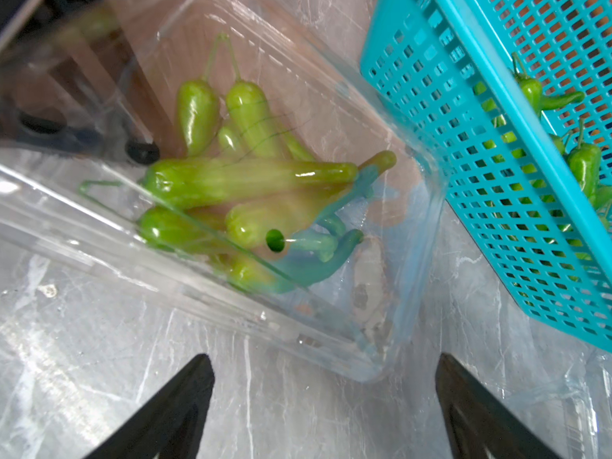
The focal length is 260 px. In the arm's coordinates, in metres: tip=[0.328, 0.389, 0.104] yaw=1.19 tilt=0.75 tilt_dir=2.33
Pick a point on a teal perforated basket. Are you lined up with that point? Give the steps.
Teal perforated basket: at (525, 200)
Where the gripper would land if lowered straight down: (275, 326)
Offset right in the image: about 0.153 m
Offset up in the image: about 0.078 m
Image right, in the arm's axes = (cos(yaw), sin(yaw)) = (cos(1.19), sin(1.19)) = (0.372, 0.928)
Image up, in the arm's axes = (-sin(yaw), cos(yaw)) = (-0.928, 0.372)
Move = offset right * image right + offset up * image up = 0.153 * (0.372, 0.928) + 0.078 * (-0.928, 0.372) = (-0.015, 0.171) m
New position = tip + move = (0.328, 0.389) + (-0.015, 0.171) = (0.313, 0.560) m
Length of the move = sqrt((-0.015)^2 + 0.171^2) = 0.172 m
Lined up (within 0.02 m)? 0.172 >= 0.02, so no
